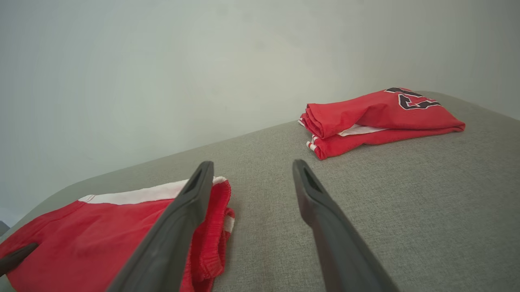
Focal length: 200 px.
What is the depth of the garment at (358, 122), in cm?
27.8
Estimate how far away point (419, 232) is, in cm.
16.2
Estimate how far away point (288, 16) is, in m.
0.46
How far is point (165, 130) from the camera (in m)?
0.60
